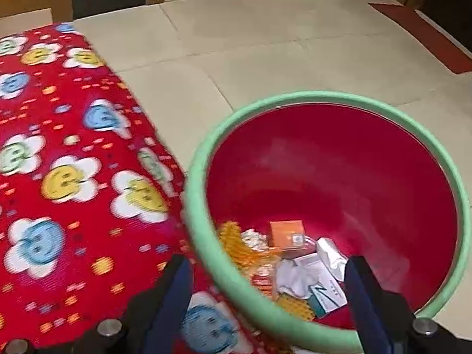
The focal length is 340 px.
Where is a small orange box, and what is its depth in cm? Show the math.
Pixel: (287, 233)
Edges: (271, 235), (304, 234)
Span in pixels = sqrt((304 - 271)^2 + (235 - 234)^2) = 33 px
Real span: about 4.6 cm
Depth = focal length * real span / span in pixels = 340 * 4.6 / 33 = 47.4 cm
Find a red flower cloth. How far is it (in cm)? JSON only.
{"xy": [9, 194], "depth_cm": 16.3}
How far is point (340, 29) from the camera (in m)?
1.606
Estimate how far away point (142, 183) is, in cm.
19.5
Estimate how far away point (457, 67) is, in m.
1.745
